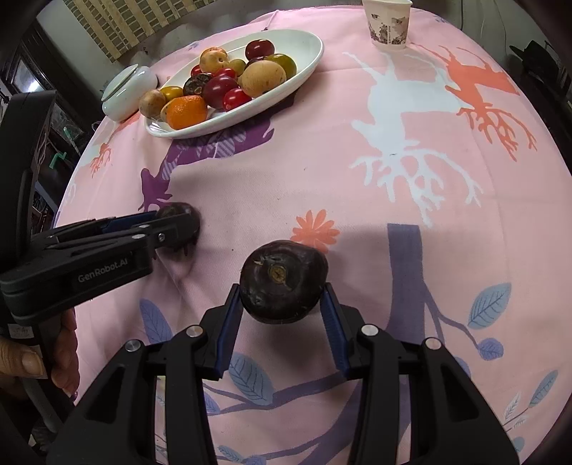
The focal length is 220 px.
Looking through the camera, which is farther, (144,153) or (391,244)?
(144,153)

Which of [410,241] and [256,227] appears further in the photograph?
[256,227]

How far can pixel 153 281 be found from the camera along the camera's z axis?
6.89 inches

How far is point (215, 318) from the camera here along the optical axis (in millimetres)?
86

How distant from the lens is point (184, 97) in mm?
188

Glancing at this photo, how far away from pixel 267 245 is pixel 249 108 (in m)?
0.130

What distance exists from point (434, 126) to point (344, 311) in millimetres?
178

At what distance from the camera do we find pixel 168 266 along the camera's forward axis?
0.570ft

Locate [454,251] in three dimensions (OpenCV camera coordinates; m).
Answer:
(0.117, 0.012, 0.116)

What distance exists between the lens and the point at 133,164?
0.246 m

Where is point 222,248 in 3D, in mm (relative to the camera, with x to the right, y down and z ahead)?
(-47, 11, 165)

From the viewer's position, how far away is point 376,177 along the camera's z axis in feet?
0.489

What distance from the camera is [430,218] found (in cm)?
12.8

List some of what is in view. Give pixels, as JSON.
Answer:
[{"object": "plate", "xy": [307, 39]}]

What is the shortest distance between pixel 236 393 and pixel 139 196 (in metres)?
0.231

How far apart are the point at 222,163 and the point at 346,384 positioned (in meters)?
0.206

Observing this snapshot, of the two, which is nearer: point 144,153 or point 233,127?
point 233,127

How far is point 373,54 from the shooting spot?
0.197 m
